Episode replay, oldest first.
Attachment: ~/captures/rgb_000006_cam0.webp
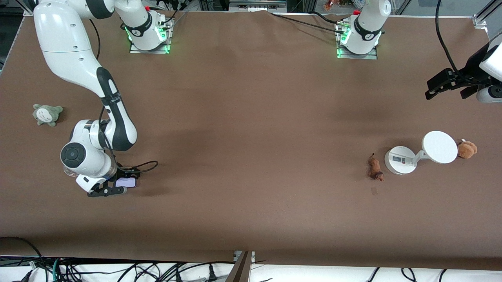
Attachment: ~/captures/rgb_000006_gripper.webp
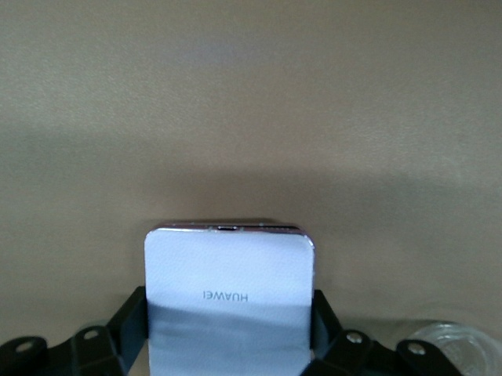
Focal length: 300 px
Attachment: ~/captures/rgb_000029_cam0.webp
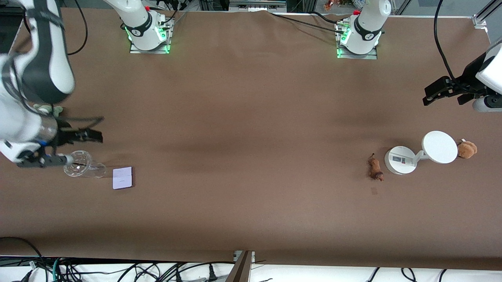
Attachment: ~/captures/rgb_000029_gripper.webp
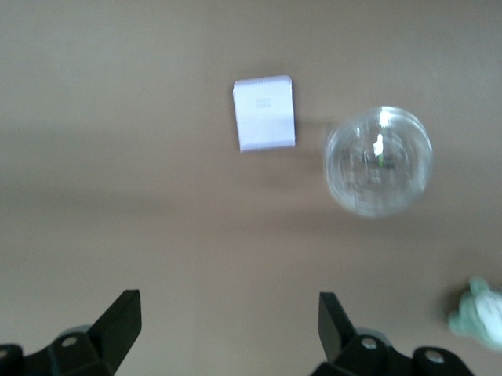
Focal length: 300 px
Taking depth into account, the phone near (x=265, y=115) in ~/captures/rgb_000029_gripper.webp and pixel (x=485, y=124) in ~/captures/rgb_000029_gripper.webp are thirty centimetres apart.
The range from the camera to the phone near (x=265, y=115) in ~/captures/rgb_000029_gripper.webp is forty centimetres.
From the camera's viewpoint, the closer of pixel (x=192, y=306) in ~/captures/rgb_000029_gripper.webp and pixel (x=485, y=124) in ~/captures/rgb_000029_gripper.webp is pixel (x=485, y=124) in ~/captures/rgb_000029_gripper.webp.
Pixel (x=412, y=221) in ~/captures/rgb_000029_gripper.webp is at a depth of forty-five centimetres.
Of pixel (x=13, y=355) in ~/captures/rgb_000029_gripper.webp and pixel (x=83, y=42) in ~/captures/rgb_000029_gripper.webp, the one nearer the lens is pixel (x=13, y=355) in ~/captures/rgb_000029_gripper.webp.
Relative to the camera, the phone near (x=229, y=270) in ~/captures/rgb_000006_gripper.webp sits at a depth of thirteen centimetres.
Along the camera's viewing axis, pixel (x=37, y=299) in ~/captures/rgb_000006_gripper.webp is fifteen centimetres out.
